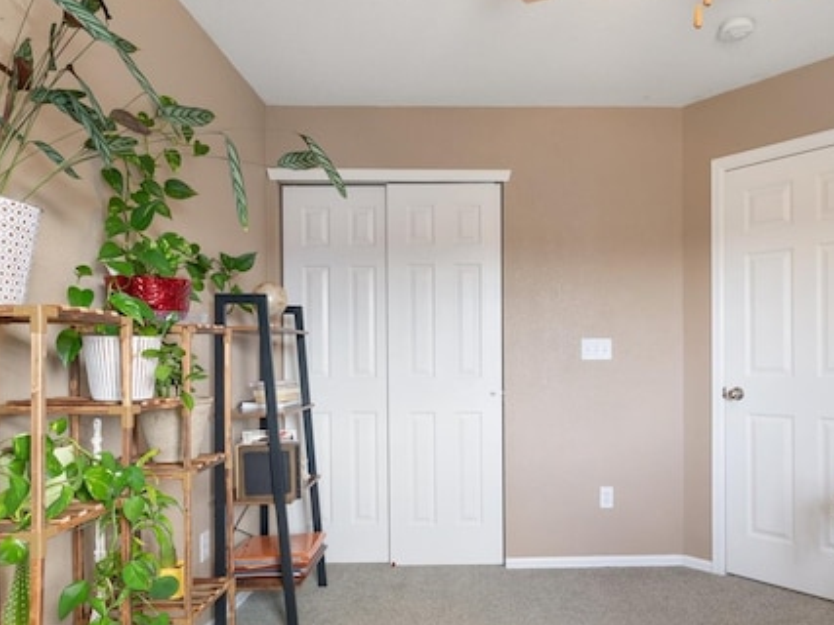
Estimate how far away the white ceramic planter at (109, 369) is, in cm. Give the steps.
Edges: (81, 363), (158, 363)
Real size ≈ 18.5 cm
Size in the image = 158 - 81 = 77 px
Focal length ≈ 540 px
Distance from the camera = focal length × real size / size in the image = 540 × 18.5 / 77 = 129.7 cm
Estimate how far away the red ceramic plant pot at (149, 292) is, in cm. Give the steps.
Edges: (105, 283), (191, 290)
Real size ≈ 23.8 cm
Size in the image = √((191 - 105)² + (290 - 283)²) = 86 px
Distance from the camera = focal length × real size / size in the image = 540 × 23.8 / 86 = 149.4 cm
